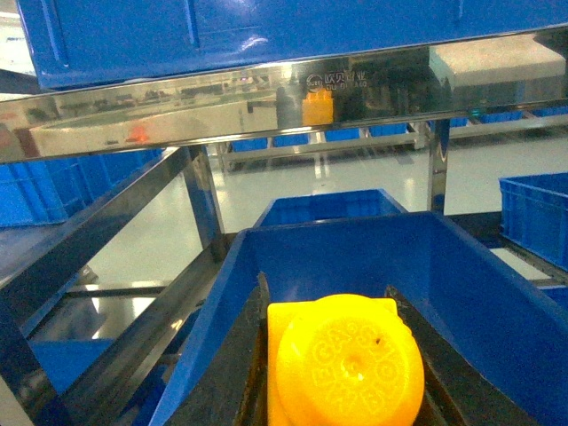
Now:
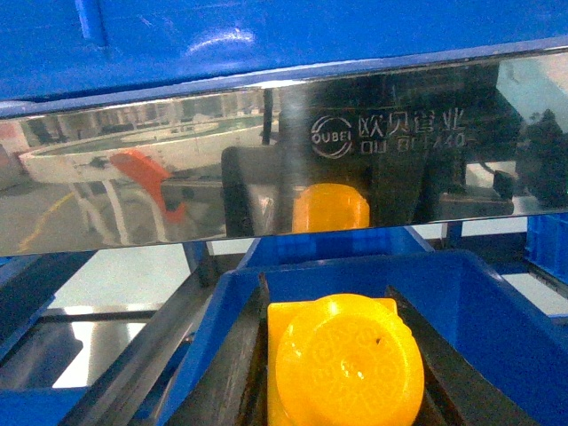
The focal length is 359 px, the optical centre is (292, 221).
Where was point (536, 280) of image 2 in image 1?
[509, 253]
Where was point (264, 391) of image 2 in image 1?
on the gripper
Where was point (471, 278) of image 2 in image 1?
[439, 233]
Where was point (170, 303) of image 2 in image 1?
[187, 270]
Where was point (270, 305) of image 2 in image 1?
on the gripper
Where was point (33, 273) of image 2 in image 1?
[87, 227]
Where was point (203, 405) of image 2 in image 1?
on the gripper
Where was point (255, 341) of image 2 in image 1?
on the gripper
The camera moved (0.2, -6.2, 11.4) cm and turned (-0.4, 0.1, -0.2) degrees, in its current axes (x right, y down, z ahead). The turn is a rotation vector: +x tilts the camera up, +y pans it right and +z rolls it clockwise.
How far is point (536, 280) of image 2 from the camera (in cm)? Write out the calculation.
In image 1: (509, 253)
Lens distortion: small
With the camera's turn undone = (509, 253) rotated by (0.4, -0.1, 0.2) degrees = (508, 251)
Shift in y = 251 - 280 = -29 px
Pixels from centre = 251 - 221 = 30 px
Depth = (focal length * move down - pixels from centre * move ahead) / shift = (359 * (-6.2) - 30 * 11.4) / (-29) = (-2225.8 - 342) / (-29) = -2567.8 / (-29) = 88.5 cm
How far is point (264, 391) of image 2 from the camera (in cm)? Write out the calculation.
In image 1: it moves with the camera, so can't triangulate
Depth ~ 7.8 cm
